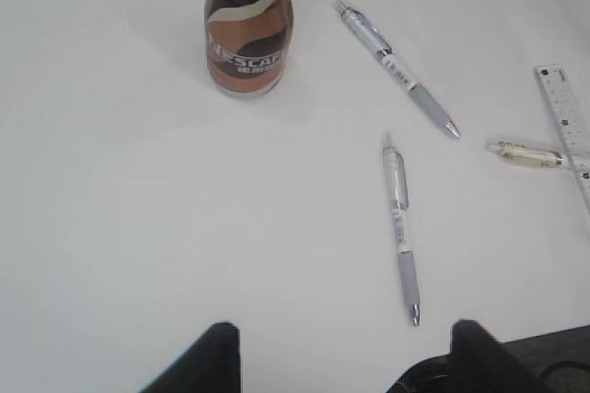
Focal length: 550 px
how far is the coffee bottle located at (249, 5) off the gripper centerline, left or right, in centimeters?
Estimate: 5.4 cm to the left.
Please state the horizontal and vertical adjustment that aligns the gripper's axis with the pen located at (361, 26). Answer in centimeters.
Move 1.5 cm to the right and 5.6 cm up.
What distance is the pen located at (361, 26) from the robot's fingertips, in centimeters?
That's about 37.6 cm.
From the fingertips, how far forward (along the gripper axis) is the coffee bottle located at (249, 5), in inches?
Around 9.3 in to go.
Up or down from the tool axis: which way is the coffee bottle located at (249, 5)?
It's up.
